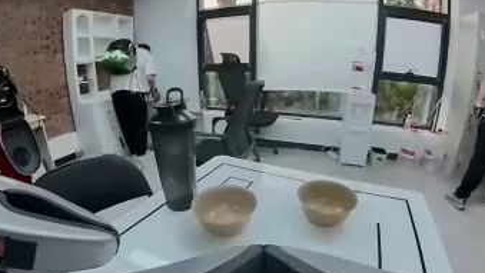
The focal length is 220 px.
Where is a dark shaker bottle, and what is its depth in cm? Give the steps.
Position in the image: (178, 146)
Edges: (153, 149), (195, 149)
Size in the image = 195 - 153 = 42 px
Physical size: about 8.0 cm
Distance from the camera = focal length * physical size / size in the image = 220 * 8.0 / 42 = 41.9 cm
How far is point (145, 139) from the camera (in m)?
2.649
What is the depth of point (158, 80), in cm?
338.7
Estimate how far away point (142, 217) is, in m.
0.395
